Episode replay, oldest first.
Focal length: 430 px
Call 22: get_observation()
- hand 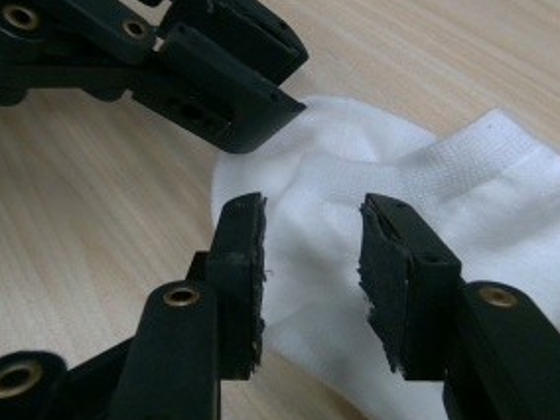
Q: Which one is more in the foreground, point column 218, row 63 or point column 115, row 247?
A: Point column 218, row 63
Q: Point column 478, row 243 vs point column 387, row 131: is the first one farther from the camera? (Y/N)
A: N
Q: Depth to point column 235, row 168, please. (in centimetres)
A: 13.9 cm
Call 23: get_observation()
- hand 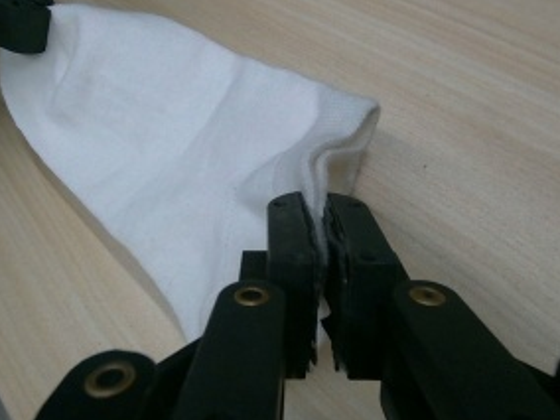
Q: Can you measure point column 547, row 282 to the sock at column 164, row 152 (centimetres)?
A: 13.5 cm
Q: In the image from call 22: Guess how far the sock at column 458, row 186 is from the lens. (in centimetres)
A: 12.0 cm
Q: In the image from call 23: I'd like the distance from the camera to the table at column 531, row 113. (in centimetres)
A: 14.6 cm
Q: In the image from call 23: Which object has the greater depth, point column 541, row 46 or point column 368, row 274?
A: Point column 541, row 46
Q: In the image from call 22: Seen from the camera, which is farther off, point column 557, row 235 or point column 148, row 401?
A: Point column 557, row 235
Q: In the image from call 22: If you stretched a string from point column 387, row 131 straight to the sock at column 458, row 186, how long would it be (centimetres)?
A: 3.1 cm
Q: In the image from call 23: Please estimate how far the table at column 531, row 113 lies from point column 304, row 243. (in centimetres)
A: 11.1 cm
